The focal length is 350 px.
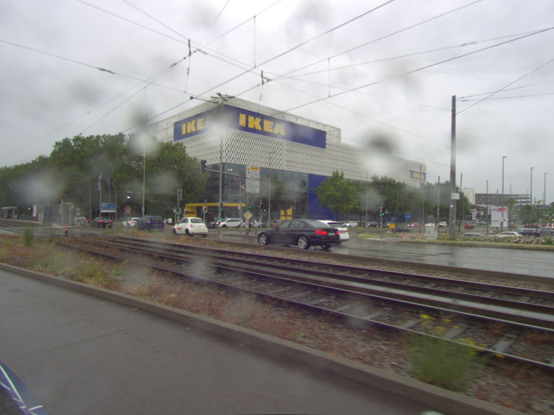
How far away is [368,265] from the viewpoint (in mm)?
12057

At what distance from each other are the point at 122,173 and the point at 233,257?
227 ft

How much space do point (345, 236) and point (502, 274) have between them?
733 centimetres

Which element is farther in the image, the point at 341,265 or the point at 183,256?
the point at 183,256

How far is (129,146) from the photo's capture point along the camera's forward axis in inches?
2982

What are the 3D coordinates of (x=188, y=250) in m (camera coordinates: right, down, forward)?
(-4.65, 2.18, 18.18)

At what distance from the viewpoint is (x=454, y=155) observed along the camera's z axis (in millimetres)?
28504

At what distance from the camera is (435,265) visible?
10.5 m

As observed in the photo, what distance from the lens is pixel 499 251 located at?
22054 mm

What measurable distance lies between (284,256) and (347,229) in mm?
5943

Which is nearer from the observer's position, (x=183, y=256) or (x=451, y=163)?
(x=183, y=256)

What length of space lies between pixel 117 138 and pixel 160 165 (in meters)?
17.1

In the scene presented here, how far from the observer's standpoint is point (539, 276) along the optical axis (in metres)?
8.51

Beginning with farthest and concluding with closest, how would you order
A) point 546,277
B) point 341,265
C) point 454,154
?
point 454,154
point 341,265
point 546,277

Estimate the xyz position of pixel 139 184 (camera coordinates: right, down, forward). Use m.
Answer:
(-28.23, -4.66, 71.31)

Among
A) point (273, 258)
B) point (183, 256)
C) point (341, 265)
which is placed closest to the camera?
point (341, 265)

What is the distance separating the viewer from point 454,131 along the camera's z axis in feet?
93.8

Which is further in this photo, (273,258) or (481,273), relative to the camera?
(273,258)

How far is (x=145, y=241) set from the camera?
79.0 feet

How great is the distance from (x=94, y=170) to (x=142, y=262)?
74202 mm

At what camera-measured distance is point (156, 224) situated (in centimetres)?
3217

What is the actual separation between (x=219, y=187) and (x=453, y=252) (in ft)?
75.2

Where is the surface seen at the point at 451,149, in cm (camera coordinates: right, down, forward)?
(1457, -468, 2867)
